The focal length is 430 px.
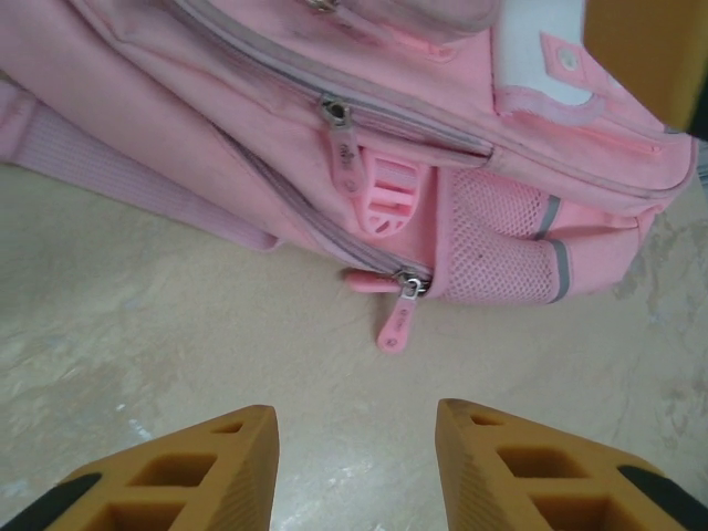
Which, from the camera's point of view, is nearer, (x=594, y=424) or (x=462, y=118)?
(x=462, y=118)

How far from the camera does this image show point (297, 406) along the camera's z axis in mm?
188

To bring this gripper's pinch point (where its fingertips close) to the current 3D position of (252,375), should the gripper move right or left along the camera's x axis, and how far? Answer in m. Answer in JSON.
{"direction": "left", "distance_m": 0.041}

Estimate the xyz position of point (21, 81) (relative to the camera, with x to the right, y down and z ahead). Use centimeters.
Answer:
(-11.0, -6.1, 14.4)

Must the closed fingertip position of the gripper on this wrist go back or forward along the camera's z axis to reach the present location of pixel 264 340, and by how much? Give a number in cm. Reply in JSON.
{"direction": "forward", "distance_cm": 9.0}

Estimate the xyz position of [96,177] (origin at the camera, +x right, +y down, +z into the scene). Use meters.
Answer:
(-0.093, -0.031, 0.157)

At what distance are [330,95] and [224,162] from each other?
4.6cm

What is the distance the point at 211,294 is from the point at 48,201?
2.58 inches

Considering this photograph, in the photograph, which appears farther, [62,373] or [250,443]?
[62,373]

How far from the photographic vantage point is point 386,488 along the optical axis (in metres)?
0.21

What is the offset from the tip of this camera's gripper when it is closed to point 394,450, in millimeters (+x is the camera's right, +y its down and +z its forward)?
(21, 58, 118)

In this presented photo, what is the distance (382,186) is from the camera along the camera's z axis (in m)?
0.19

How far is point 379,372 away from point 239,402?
71mm

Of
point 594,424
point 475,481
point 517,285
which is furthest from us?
point 594,424

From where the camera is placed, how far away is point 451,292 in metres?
0.21

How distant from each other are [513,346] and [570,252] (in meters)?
0.07

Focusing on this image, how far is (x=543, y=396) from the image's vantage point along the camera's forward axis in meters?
0.28

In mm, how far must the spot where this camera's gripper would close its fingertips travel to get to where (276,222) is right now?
99

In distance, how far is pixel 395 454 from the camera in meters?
0.21

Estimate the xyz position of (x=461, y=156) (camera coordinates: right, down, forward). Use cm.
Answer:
(5.0, -4.7, 19.0)

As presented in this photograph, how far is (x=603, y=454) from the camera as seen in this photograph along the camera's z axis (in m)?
0.07

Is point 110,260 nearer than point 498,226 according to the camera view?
Yes

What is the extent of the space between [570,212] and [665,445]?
23.9 cm

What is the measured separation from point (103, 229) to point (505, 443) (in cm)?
15.1

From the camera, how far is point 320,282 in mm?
201

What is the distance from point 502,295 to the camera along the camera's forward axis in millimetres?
220

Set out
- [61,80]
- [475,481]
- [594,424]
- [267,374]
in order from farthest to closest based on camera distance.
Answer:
[594,424] → [267,374] → [61,80] → [475,481]
